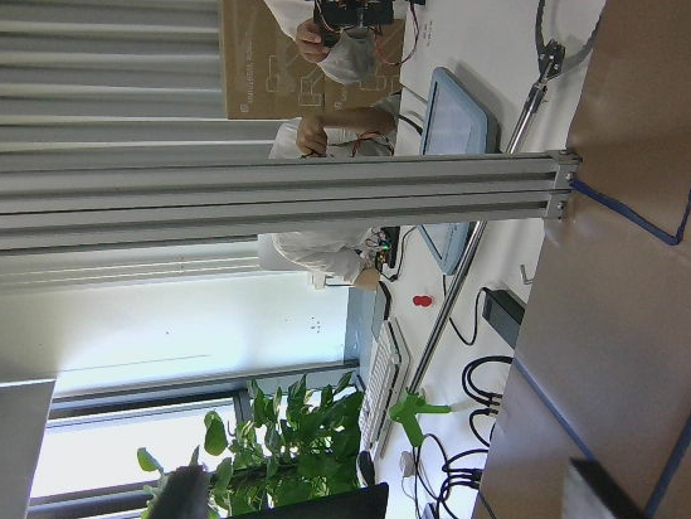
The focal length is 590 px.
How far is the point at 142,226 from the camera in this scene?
0.490 meters

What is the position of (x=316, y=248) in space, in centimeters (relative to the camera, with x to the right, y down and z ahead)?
(-8.6, -3.2, 174.6)

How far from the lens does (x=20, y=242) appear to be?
0.467m

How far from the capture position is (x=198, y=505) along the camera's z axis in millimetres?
135

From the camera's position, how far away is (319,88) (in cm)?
295.0

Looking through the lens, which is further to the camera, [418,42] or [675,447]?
[418,42]

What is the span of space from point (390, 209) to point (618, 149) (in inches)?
8.28

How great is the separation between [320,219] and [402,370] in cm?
83.1

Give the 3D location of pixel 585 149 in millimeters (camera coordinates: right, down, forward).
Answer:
(232, -106, 567)

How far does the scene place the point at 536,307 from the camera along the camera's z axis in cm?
66.8

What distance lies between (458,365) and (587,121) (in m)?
0.583

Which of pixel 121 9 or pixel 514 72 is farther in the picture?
pixel 121 9

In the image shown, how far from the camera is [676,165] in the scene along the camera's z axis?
468mm

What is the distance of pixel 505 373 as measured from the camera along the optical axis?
0.873m

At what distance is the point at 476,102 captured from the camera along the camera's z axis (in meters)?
0.864

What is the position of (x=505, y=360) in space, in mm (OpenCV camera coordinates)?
(217, 138, 796)

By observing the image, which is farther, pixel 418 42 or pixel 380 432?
pixel 380 432

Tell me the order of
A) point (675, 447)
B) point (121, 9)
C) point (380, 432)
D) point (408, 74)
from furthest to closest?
1. point (121, 9)
2. point (380, 432)
3. point (408, 74)
4. point (675, 447)

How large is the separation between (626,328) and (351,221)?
26.9cm

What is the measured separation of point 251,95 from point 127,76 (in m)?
0.786

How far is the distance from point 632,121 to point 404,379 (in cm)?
90.0

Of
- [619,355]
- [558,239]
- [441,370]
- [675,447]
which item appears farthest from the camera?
[441,370]

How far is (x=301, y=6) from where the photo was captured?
146.2 cm
